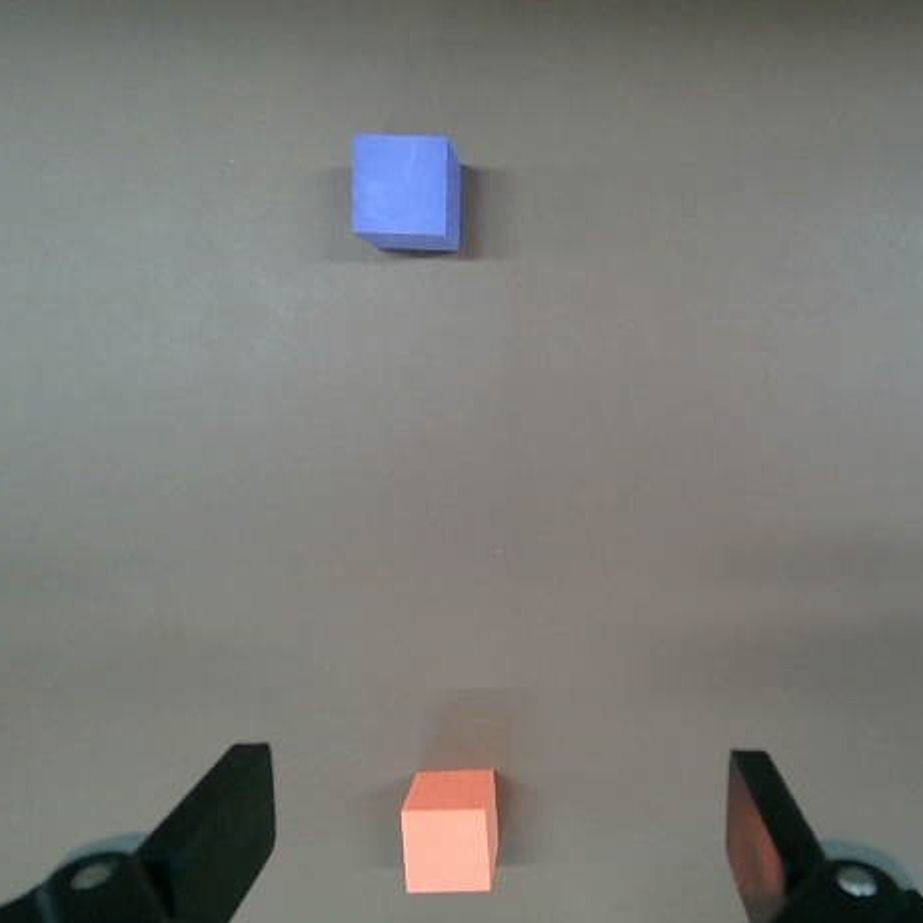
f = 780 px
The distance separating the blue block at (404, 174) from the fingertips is 407 mm.
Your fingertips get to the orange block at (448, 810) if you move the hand 63 mm to the left, 213 mm down and 356 mm forward.
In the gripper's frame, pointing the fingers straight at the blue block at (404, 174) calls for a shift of 81 mm to the left and 212 mm up.
